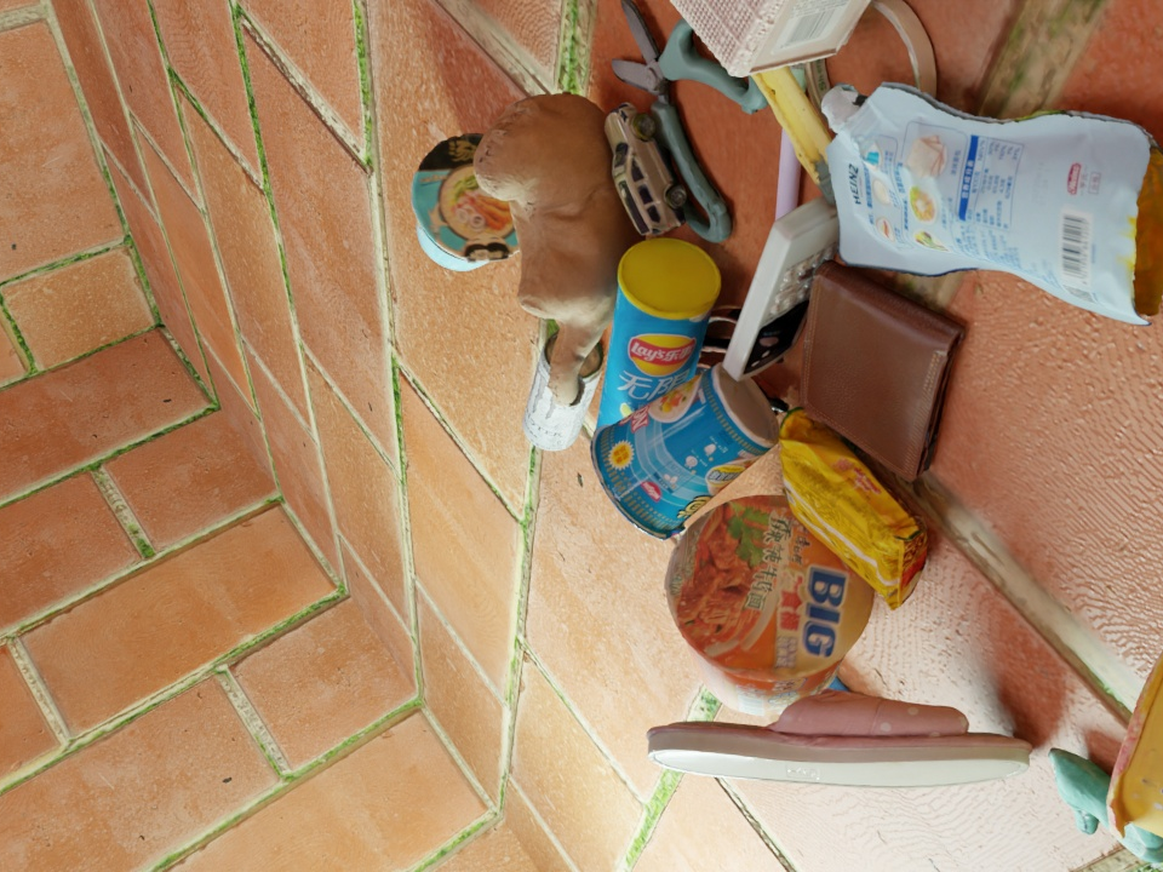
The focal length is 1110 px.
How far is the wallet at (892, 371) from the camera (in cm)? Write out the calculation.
Edge pixels: (824, 263), (915, 479)
Real span ≈ 14.5 cm
Span in the image = sqrt((915 - 824)^2 + (479 - 263)^2) = 234 px
Depth = focal length * real span / span in the image = 1110 * 14.5 / 234 = 68.8 cm
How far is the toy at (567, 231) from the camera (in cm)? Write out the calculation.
Edge pixels: (486, 132), (578, 394)
Real span ≈ 20.3 cm
Span in the image = sqrt((578 - 486)^2 + (394 - 132)^2) = 278 px
Depth = focal length * real span / span in the image = 1110 * 20.3 / 278 = 81.1 cm
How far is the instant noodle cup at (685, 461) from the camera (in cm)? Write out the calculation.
Edge pixels: (608, 498), (771, 406)
Real span ≈ 13.3 cm
Span in the image = sqrt((771 - 608)^2 + (498 - 406)^2) = 187 px
Depth = focal length * real span / span in the image = 1110 * 13.3 / 187 = 78.9 cm
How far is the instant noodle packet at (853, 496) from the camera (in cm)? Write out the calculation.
Edge pixels: (778, 429), (919, 575)
Real span ≈ 13.9 cm
Span in the image = sqrt((919 - 778)^2 + (575 - 429)^2) = 203 px
Depth = focal length * real span / span in the image = 1110 * 13.9 / 203 = 76.0 cm
